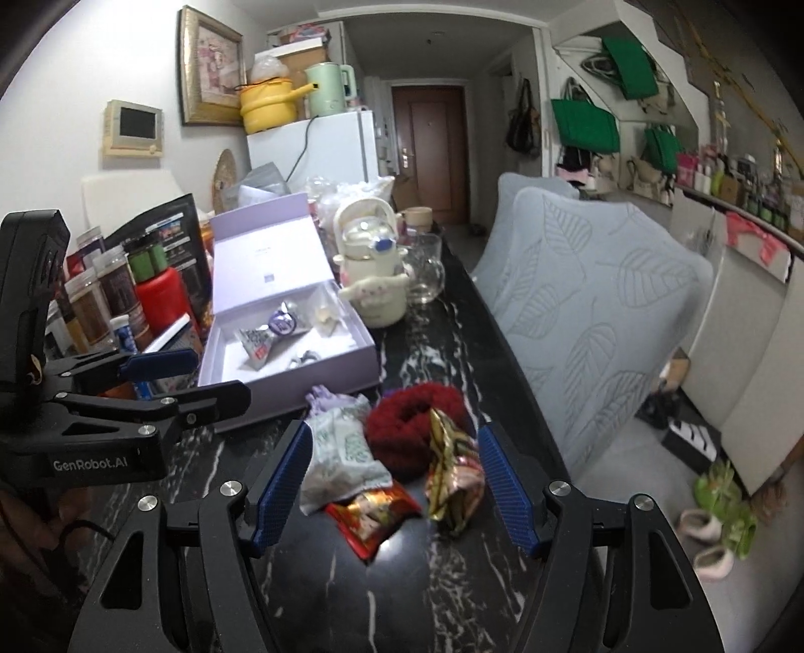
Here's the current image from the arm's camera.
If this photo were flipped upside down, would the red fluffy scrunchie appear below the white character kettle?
No
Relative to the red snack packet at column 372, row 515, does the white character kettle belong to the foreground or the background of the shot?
The background
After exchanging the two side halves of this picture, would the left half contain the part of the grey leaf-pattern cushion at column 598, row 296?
Yes
